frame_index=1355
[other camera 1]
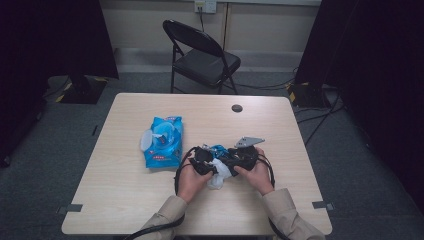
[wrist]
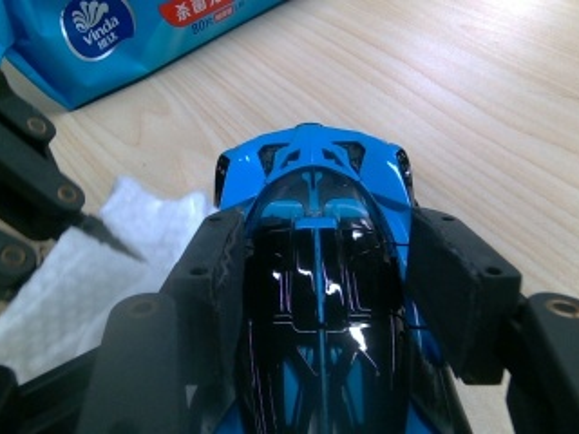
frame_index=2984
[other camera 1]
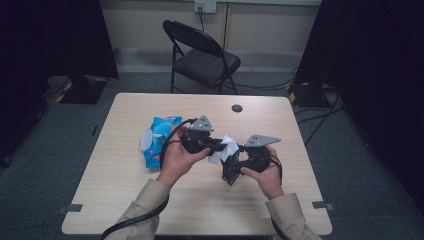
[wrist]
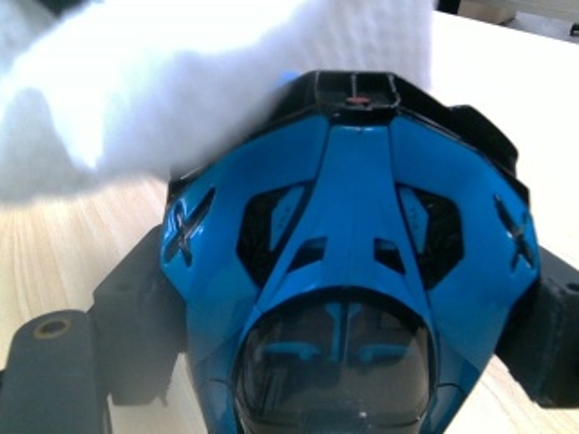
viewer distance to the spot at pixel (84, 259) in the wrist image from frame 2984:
0.270 metres.
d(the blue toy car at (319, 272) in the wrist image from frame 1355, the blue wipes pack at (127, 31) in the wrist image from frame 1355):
0.168 metres.
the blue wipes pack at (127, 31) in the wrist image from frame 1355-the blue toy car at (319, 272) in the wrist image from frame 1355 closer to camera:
The blue toy car.
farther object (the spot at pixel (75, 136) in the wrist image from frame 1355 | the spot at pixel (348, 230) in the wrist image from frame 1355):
The spot at pixel (75, 136) in the wrist image from frame 1355.
